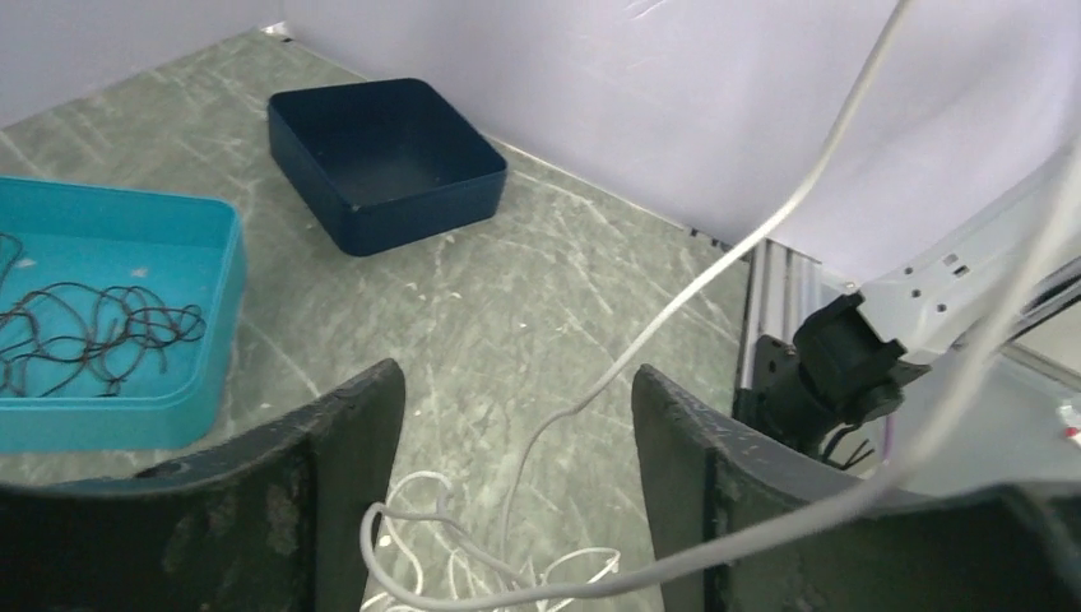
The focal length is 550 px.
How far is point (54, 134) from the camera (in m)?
0.499
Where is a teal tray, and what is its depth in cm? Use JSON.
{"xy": [128, 421], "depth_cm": 32.5}
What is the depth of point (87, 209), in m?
0.415
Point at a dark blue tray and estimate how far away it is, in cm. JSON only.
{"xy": [408, 217], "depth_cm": 50.9}
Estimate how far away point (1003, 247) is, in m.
0.347
